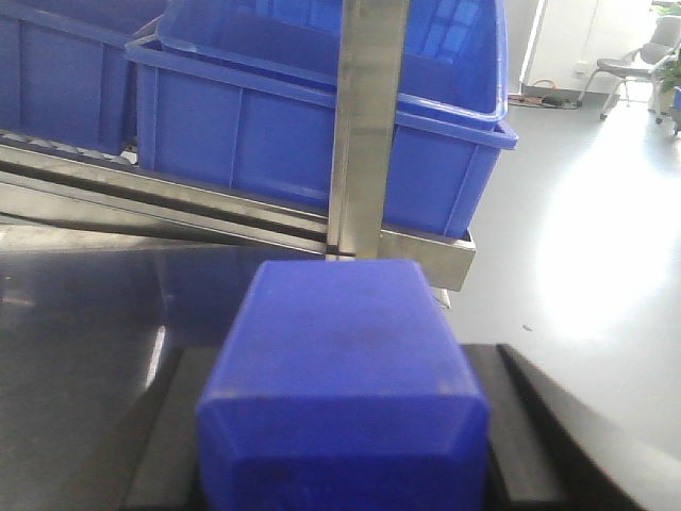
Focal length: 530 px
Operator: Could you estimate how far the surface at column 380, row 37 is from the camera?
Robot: 50.6 centimeters
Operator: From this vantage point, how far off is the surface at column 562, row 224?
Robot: 233.0 centimeters
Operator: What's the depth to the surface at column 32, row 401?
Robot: 38.8 centimeters
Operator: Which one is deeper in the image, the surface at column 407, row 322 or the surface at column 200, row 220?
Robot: the surface at column 200, row 220
